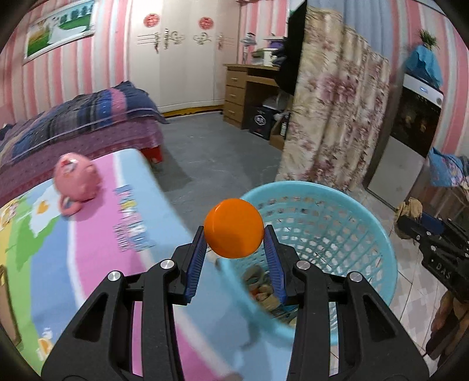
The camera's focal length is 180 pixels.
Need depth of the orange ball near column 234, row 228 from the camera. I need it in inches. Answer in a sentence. From the lens, the orange ball near column 234, row 228 is about 4.4in away.
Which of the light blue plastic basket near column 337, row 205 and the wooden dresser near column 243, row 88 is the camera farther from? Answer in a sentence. Checking the light blue plastic basket near column 337, row 205 against the wooden dresser near column 243, row 88, the farther from the camera turns out to be the wooden dresser.
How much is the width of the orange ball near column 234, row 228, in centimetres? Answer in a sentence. The span of the orange ball near column 234, row 228 from edge to edge is 3.9cm.
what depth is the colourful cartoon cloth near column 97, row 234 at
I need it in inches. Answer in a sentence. The colourful cartoon cloth near column 97, row 234 appears at a camera distance of 7.3in.
